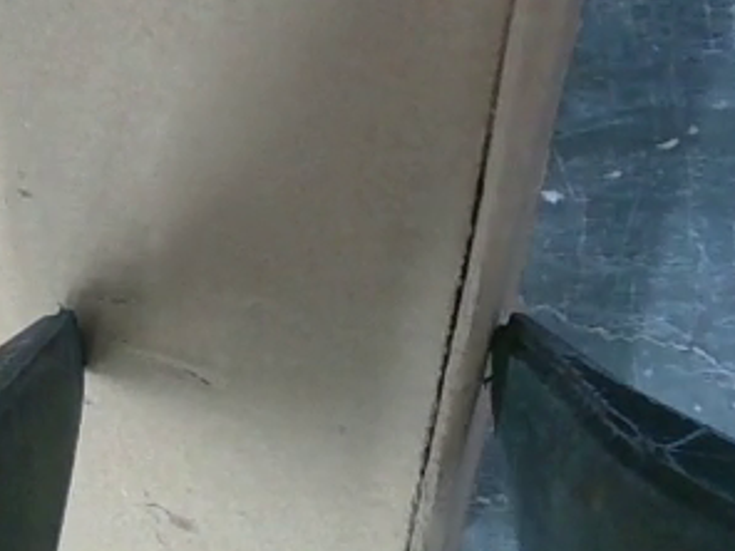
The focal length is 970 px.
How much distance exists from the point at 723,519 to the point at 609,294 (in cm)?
11.2

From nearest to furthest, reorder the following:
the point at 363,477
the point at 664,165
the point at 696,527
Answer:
the point at 696,527 → the point at 363,477 → the point at 664,165

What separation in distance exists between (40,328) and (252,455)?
0.04 metres

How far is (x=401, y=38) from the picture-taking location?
114mm

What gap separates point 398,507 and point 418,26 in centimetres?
6.9

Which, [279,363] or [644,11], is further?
[644,11]

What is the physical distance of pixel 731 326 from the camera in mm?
182

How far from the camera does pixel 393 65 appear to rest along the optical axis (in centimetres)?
11.5

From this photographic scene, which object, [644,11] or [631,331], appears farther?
[631,331]

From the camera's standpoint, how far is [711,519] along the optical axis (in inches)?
3.03

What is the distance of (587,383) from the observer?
0.12m

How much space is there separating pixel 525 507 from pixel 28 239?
8.0 cm

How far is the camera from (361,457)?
0.14 meters

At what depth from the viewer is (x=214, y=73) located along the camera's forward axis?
0.398 feet

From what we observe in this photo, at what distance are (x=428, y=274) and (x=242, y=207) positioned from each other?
26 mm

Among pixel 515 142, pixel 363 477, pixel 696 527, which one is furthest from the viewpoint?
pixel 363 477

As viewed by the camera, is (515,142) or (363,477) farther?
(363,477)

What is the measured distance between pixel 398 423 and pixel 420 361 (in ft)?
0.03

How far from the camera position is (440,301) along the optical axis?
127 mm

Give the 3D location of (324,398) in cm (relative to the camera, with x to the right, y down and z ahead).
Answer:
(-0.6, 1.7, 13.7)

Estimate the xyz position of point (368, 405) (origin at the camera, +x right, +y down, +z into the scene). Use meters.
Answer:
(0.000, 0.018, 0.136)

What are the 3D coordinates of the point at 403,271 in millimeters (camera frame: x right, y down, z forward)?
(4, -1, 126)

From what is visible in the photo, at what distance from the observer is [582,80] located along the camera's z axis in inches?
6.57
